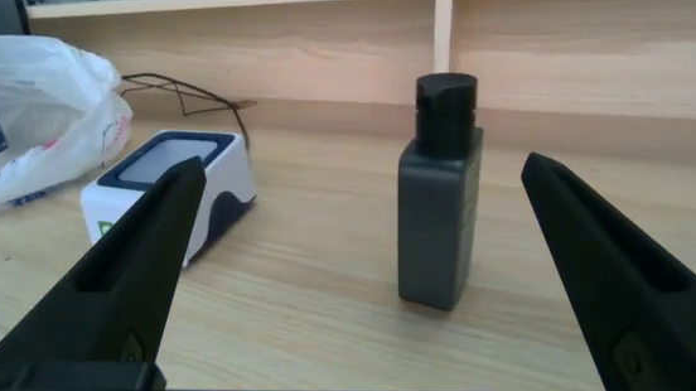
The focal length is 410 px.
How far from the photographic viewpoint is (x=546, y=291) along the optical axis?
0.262 meters

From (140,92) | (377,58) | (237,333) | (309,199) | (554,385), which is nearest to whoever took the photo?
(554,385)

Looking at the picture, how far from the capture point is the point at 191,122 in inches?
23.86

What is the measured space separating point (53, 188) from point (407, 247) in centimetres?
41.2

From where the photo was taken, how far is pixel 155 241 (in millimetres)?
85

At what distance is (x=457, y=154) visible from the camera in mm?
210

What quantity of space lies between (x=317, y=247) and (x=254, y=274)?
5.1cm

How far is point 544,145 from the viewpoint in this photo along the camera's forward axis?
433 mm

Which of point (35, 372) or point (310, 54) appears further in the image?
point (310, 54)

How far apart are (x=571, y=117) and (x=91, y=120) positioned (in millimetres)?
547

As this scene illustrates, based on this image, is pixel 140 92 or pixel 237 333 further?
pixel 140 92

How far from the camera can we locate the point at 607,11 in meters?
0.435

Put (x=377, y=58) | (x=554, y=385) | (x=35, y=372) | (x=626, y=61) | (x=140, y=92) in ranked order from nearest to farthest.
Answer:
(x=35, y=372) → (x=554, y=385) → (x=626, y=61) → (x=377, y=58) → (x=140, y=92)

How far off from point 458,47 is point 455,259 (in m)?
0.363

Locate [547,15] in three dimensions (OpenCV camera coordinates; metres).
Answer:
(0.221, -0.199, 0.457)

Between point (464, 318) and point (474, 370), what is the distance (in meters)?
0.035

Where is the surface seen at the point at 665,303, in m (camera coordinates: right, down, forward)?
(0.055, 0.019, 0.073)

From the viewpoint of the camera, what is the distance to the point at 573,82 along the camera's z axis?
0.484 metres

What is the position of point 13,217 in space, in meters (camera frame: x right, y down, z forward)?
(-0.327, 0.022, 0.393)

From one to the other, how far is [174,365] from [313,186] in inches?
8.22

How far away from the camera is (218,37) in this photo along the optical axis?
2.132 ft

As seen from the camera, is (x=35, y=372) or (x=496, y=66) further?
(x=496, y=66)

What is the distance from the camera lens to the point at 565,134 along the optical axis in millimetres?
449
